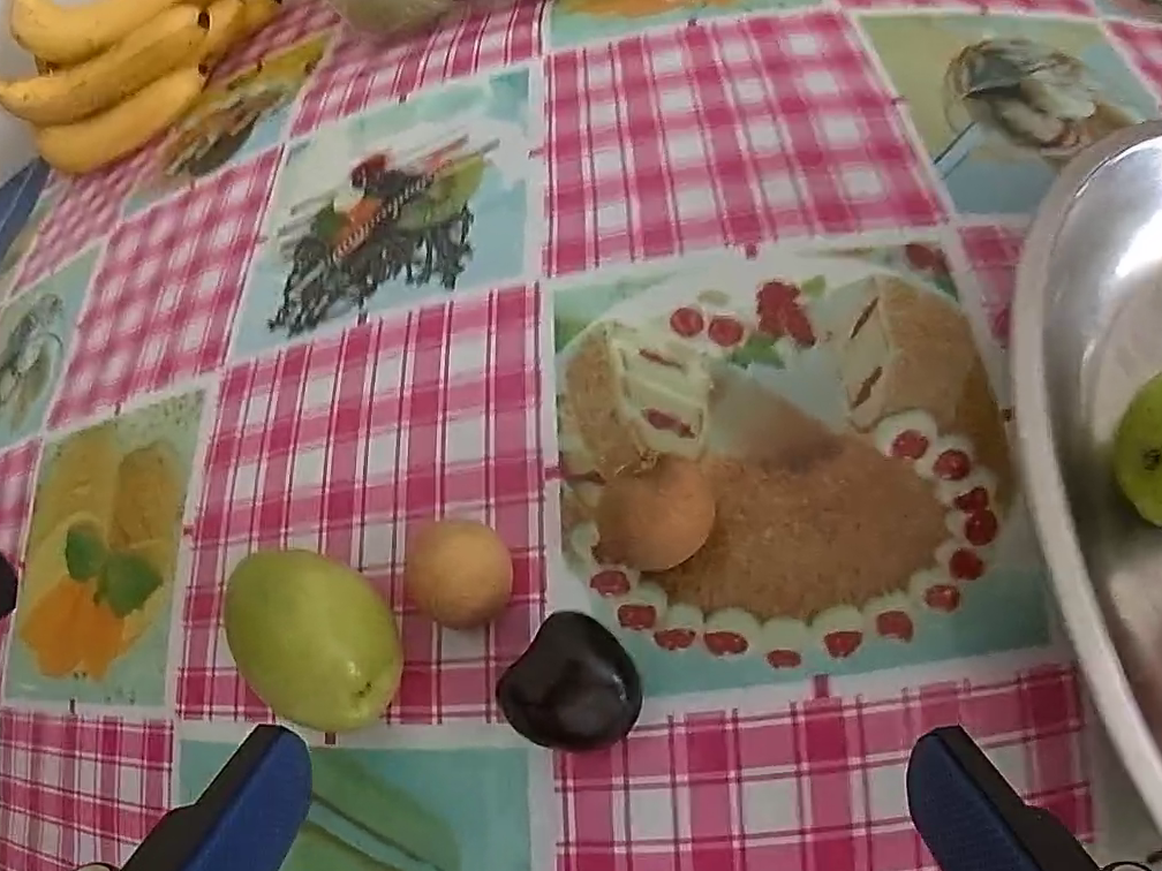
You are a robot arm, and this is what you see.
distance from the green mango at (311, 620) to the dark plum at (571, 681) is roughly 58 mm
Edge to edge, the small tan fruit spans 26 mm.
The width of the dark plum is 27 mm.
